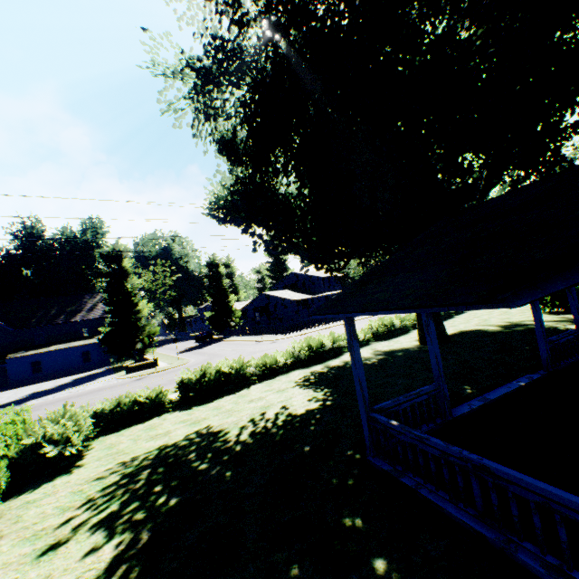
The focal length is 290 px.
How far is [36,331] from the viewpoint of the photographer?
3941cm

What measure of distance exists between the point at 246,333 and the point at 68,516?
40664mm

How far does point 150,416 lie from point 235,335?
3812 centimetres

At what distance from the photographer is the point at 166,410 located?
1373cm

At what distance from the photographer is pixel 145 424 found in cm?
1218

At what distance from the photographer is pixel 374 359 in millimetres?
16344

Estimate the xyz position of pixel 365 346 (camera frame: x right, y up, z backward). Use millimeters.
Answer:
(5431, -4065, -20812)

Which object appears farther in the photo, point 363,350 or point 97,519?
point 363,350

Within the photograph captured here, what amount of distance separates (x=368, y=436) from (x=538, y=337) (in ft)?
24.7

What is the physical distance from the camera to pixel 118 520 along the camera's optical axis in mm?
6223

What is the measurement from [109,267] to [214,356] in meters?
19.8

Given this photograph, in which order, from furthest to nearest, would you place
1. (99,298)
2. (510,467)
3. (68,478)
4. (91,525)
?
1. (99,298)
2. (68,478)
3. (91,525)
4. (510,467)

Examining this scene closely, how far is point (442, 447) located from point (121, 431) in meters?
12.1

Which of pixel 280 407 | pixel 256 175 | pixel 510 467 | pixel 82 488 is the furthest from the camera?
pixel 256 175

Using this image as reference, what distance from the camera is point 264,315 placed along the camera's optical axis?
51.0m

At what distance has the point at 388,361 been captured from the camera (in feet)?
50.5

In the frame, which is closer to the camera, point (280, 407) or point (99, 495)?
point (99, 495)

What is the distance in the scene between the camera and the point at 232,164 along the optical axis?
16422 mm

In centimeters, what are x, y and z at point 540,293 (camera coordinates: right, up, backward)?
(242, -4, -279)

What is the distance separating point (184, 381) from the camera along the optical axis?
14781mm

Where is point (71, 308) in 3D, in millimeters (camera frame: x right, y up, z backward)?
(-32970, -2799, -43688)

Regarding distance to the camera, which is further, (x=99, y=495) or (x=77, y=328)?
(x=77, y=328)

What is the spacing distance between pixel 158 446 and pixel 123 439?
2.30 meters
